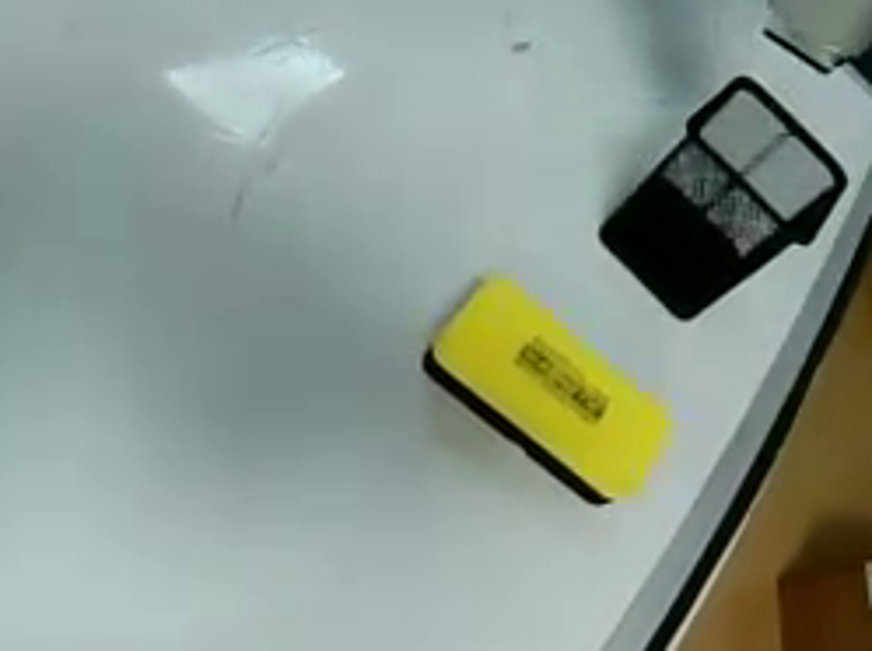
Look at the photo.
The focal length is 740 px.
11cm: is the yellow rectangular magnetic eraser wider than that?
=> no
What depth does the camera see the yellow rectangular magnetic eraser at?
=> 31.7cm
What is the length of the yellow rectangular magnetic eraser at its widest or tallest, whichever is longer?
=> 11.0cm
